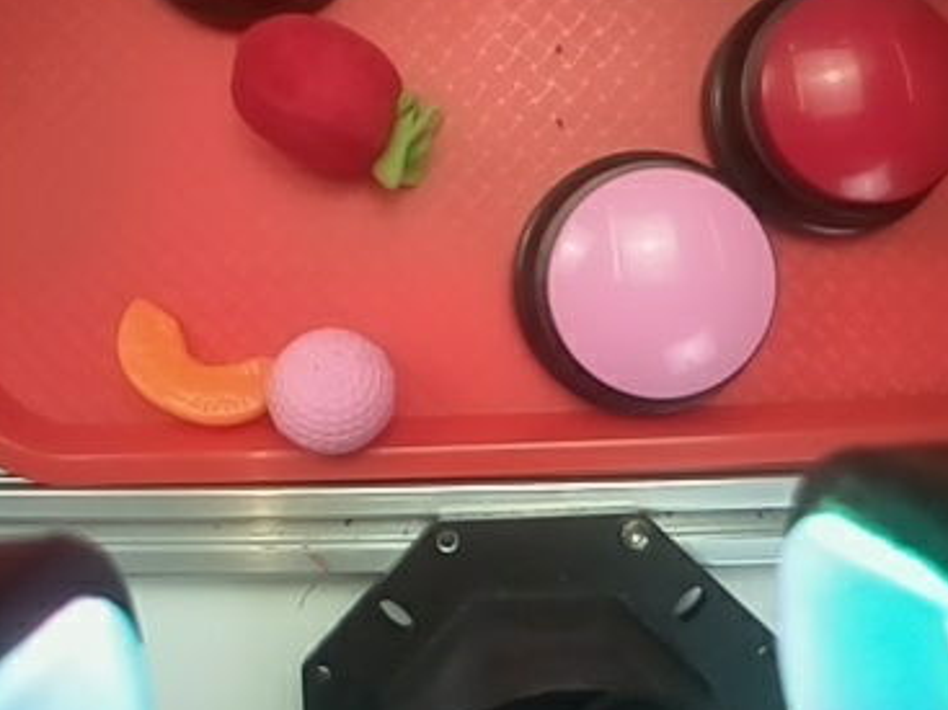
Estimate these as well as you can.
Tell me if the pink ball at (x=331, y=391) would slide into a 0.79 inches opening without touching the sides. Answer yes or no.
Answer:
no
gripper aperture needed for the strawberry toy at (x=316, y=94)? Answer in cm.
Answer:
About 4.2 centimetres.
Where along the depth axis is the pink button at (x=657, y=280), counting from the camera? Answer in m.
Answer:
Its depth is about 0.258 metres.
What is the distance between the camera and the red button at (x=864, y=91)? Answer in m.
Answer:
I'd say 0.260 metres.
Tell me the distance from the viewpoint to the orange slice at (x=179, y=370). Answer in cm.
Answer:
Around 28.4 centimetres.
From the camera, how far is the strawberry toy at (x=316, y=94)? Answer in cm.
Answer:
I'd say 25.0 centimetres.
